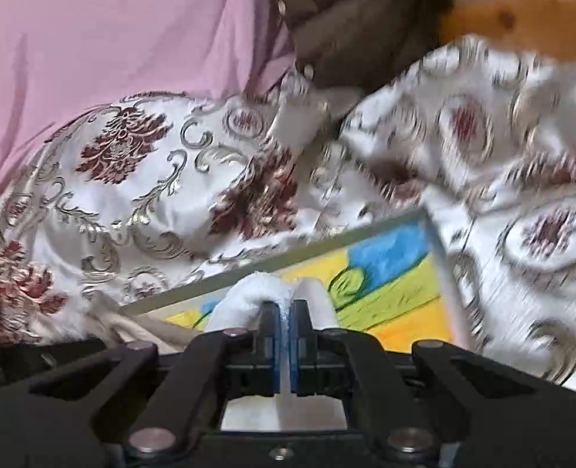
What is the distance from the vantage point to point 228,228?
1.661 ft

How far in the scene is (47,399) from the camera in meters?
0.065

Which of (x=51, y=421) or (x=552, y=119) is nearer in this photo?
(x=51, y=421)

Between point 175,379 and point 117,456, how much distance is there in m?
0.023

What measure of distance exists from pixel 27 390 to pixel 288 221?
0.452 metres

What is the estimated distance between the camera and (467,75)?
36.0 centimetres

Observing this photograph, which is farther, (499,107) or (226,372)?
(499,107)

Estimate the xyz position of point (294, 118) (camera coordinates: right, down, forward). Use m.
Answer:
(0.008, -0.157, 0.585)

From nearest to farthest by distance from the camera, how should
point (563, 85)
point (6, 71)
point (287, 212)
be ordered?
point (563, 85) → point (287, 212) → point (6, 71)

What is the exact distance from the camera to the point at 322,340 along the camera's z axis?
0.335ft

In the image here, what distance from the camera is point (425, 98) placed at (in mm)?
402

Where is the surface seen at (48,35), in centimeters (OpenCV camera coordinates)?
(-56.1, -46.1, 84.1)

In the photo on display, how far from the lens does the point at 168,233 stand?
1.612ft

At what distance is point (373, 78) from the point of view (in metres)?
0.587

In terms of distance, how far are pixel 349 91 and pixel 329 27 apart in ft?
0.331

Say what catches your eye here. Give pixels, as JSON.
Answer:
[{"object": "tray", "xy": [440, 260]}, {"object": "white cloth", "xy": [256, 298]}]

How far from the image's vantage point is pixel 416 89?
42.0cm

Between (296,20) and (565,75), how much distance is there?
0.482 meters
